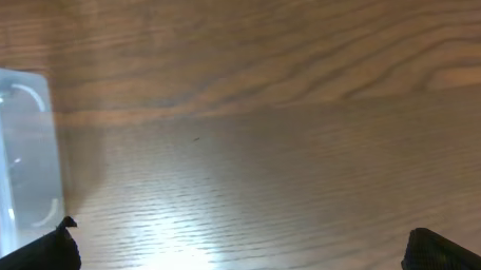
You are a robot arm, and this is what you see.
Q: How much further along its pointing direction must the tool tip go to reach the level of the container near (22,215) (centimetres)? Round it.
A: 14 centimetres.
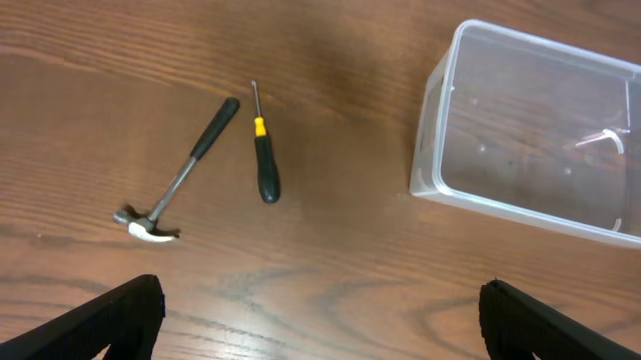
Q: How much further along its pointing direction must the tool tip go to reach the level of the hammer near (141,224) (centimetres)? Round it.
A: 21 centimetres.
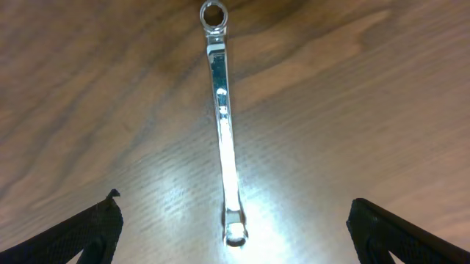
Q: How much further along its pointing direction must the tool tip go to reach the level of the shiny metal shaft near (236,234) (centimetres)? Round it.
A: 6 centimetres.
